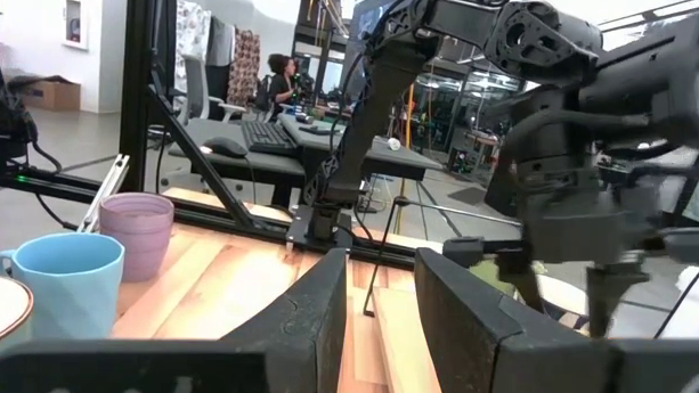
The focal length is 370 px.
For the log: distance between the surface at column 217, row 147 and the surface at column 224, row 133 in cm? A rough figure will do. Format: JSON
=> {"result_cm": 20}
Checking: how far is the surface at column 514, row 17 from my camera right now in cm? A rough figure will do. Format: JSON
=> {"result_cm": 31}
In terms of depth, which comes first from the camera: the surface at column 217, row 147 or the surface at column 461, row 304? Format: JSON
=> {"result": "surface at column 461, row 304"}
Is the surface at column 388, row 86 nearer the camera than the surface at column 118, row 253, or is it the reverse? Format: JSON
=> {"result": "surface at column 118, row 253"}
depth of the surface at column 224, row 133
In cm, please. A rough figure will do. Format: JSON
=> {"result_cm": 116}
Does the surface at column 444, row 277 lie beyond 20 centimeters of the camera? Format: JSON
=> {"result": false}
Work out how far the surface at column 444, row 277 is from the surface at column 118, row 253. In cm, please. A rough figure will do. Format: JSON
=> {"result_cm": 41}
